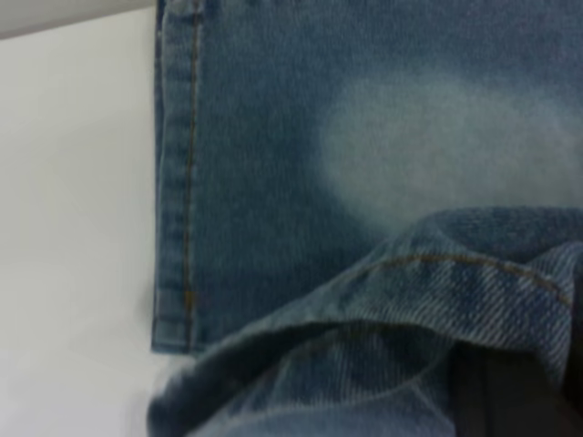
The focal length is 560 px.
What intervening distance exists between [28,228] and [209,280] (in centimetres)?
8.9

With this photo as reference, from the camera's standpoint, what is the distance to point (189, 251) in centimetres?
26.8

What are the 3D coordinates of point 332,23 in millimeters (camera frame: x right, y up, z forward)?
(19, 109, 303)

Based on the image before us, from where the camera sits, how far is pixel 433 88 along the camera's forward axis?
296mm

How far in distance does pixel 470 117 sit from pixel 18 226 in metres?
0.231

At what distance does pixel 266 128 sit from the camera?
0.940ft

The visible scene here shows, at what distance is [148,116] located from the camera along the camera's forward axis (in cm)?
28.7

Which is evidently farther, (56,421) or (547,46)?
(547,46)

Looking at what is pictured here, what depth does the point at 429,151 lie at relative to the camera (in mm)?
287

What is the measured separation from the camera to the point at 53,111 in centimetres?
28.3

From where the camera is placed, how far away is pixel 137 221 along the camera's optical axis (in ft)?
0.899

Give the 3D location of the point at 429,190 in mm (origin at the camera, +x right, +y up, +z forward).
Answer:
(66, 17, 281)

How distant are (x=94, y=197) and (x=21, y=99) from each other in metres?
0.063

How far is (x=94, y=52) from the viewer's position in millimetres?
293

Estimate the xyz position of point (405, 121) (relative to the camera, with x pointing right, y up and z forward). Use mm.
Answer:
(56, 54, 290)

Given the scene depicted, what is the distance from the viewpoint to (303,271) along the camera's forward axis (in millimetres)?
267

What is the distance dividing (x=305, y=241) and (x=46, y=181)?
0.129m

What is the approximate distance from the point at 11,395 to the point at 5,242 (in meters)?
0.070

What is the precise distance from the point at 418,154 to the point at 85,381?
0.193 metres
